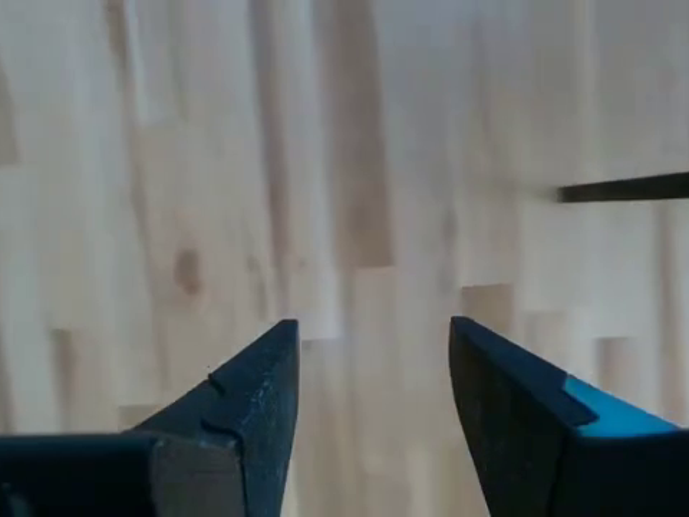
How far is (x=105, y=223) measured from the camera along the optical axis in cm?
34.1

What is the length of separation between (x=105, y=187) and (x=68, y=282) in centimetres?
7.8

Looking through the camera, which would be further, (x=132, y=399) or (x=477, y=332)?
(x=132, y=399)

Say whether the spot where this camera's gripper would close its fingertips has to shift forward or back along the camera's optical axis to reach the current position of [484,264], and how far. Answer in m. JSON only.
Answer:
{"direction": "forward", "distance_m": 0.222}

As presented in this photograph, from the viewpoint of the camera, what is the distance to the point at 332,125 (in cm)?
32.6

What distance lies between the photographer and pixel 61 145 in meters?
0.337

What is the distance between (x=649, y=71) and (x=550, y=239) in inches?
5.01

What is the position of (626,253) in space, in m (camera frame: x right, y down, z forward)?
(0.195, -0.004, 0.325)

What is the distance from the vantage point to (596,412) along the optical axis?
0.064 m

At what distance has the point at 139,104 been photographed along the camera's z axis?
1.085 feet

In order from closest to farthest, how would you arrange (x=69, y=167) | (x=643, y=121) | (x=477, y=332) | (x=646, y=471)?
(x=646, y=471) → (x=477, y=332) → (x=643, y=121) → (x=69, y=167)

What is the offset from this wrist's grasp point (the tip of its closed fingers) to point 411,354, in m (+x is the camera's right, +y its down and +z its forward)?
(0.040, 0.051, 0.230)

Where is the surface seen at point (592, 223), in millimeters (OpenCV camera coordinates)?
(170, -24, 324)

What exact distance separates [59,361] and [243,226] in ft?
0.593

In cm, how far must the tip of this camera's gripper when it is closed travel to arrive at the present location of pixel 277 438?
3.9

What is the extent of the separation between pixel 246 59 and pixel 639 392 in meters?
0.365

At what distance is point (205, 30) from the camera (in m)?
0.324

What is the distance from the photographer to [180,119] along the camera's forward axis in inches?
13.02

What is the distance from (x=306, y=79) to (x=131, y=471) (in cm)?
32.2

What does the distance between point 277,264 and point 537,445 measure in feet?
0.922

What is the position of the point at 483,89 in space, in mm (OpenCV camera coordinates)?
(94, -115, 319)

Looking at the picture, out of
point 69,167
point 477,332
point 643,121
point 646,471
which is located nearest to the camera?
point 646,471

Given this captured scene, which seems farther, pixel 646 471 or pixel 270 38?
pixel 270 38

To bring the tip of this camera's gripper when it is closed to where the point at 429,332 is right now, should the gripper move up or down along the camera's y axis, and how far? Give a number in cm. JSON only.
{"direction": "down", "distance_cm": 3.4}

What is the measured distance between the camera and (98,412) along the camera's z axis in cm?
35.6

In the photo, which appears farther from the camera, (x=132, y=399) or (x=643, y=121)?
(x=132, y=399)

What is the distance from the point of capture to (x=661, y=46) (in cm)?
31.1
